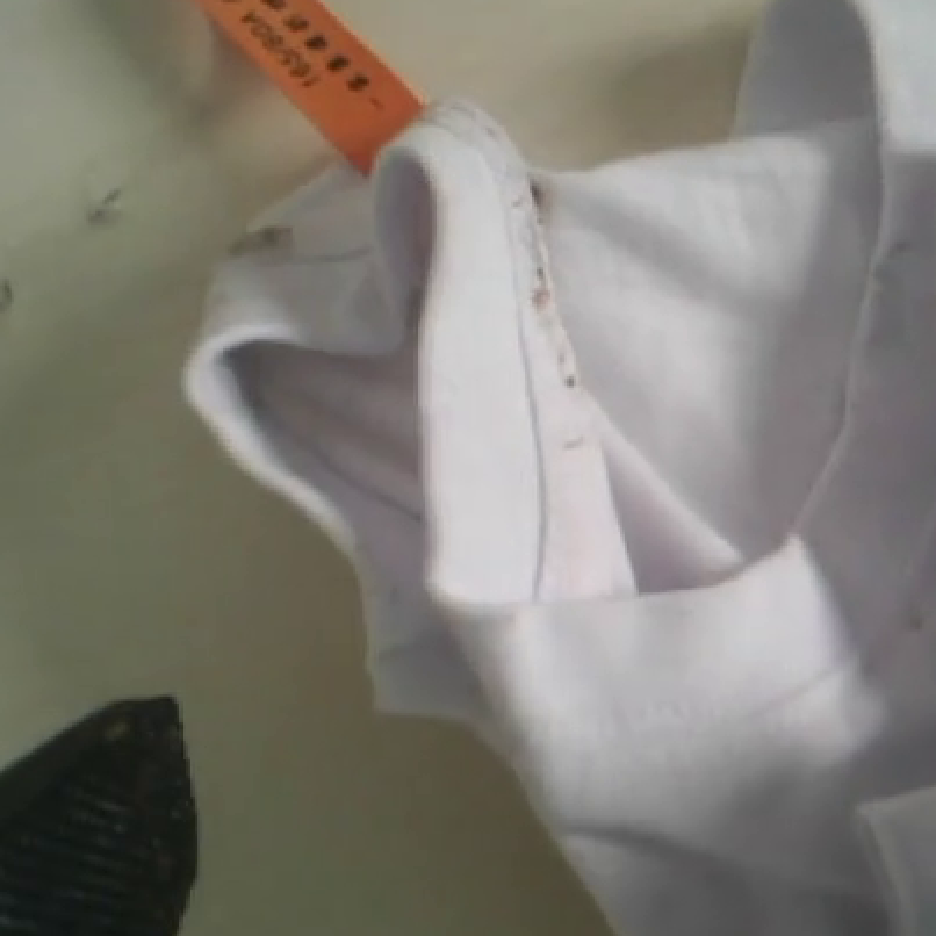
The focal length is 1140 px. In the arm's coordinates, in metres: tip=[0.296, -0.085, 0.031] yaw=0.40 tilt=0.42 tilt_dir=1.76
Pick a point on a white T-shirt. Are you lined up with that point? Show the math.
White T-shirt: pixel (618, 430)
Going straight down, the gripper lands at: (632, 748)
Offset right in the image ≈ 0.000 m
Offset up in the image ≈ 0.039 m
Image right, in the arm's axes = (cos(yaw), sin(yaw)) = (cos(0.40), sin(0.40)) = (0.921, 0.389)
Image up, in the arm's axes = (-sin(yaw), cos(yaw)) = (-0.389, 0.921)
Move = offset right × image right + offset up × image up = 0.000 × (0.921, 0.389) + 0.039 × (-0.389, 0.921) = (-0.015, 0.036) m
Target = tip + move = (0.296, -0.085) + (-0.015, 0.036) = (0.281, -0.049) m
Distance to move = √((-0.015)² + 0.036²) = 0.039 m
Lined up (within 0.02 m)? 0.039 ≥ 0.02, so no
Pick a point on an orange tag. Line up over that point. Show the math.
Orange tag: pixel (344, 89)
Going straight down, the gripper lands at: (632, 748)
Offset right in the image ≈ -0.038 m
Offset up in the image ≈ 0.089 m
Image right, in the arm's axes = (cos(yaw), sin(yaw)) = (cos(0.40), sin(0.40)) = (0.921, 0.389)
Image up, in the arm's axes = (-sin(yaw), cos(yaw)) = (-0.389, 0.921)
Move = offset right × image right + offset up × image up = -0.038 × (0.921, 0.389) + 0.089 × (-0.389, 0.921) = (-0.070, 0.067) m
Target = tip + move = (0.296, -0.085) + (-0.070, 0.067) = (0.226, -0.018) m
Distance to move = √((-0.070)² + 0.067²) = 0.097 m
Lined up before the move (within 0.02 m)? 0.097 ≥ 0.02, so no
